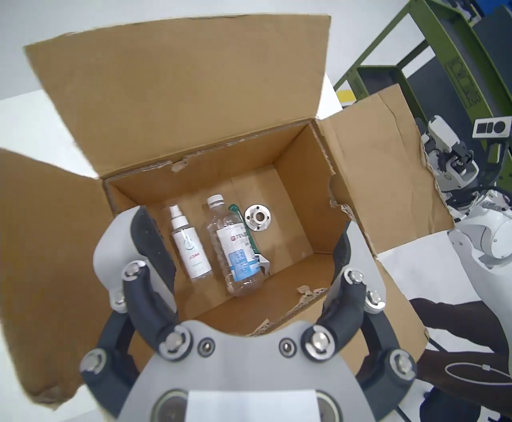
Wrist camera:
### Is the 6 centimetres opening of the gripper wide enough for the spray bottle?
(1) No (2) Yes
(2)

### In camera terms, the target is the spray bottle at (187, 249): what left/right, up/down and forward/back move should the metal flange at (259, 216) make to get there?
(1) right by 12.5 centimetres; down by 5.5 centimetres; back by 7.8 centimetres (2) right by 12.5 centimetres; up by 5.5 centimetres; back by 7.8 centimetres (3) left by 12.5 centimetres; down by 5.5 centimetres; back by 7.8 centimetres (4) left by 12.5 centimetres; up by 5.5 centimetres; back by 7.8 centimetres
(3)

